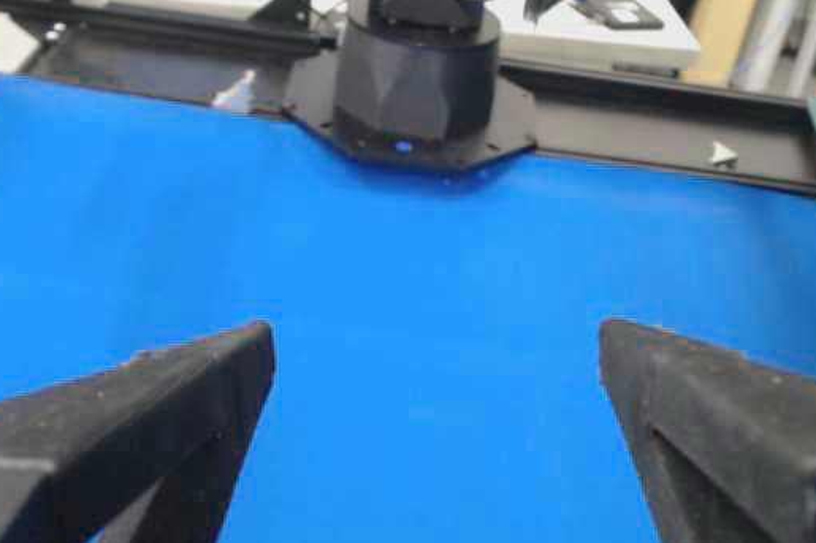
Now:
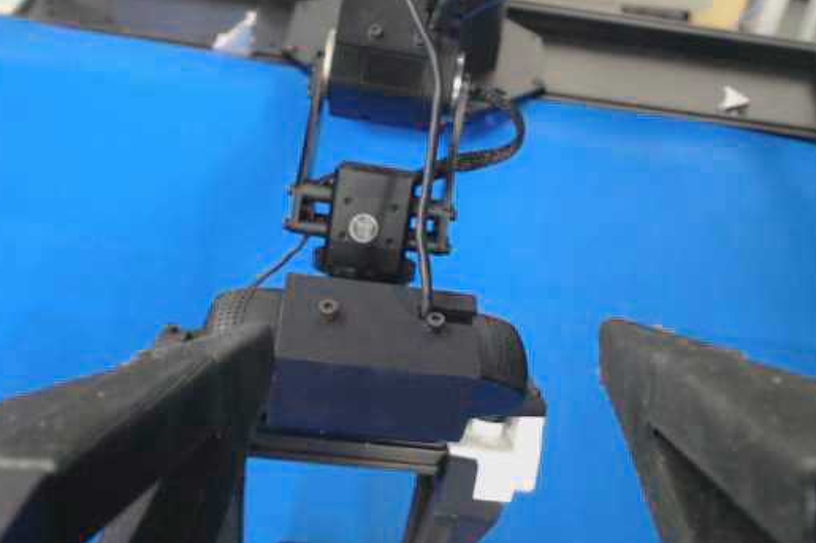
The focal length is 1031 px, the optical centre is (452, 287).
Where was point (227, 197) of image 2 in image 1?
[225, 249]
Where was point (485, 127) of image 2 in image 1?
[480, 180]
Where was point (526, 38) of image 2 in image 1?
[518, 95]
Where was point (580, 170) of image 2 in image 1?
[573, 222]
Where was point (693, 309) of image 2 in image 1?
hidden
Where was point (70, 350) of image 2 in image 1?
hidden
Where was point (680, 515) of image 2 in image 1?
on the gripper
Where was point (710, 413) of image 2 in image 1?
on the gripper
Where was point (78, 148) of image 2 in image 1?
[79, 202]
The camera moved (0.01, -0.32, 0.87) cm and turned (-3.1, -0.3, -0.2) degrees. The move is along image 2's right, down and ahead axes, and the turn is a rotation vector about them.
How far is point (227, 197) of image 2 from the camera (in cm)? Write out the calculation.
In image 1: (225, 249)
Lens distortion: small
Without the rotation = (225, 249) rotated by (3.1, 0.3, 0.2) degrees = (230, 192)
Shift in y = 192 - 197 = -5 px, too small to triangulate
Estimated depth: about 63.5 cm
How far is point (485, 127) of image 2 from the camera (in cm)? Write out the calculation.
In image 1: (480, 180)
Lens distortion: small
Without the rotation = (480, 180) rotated by (3.1, 0.3, 0.2) degrees = (486, 123)
Shift in y = 123 - 127 = -4 px, too small to triangulate
Estimated depth: about 74.3 cm
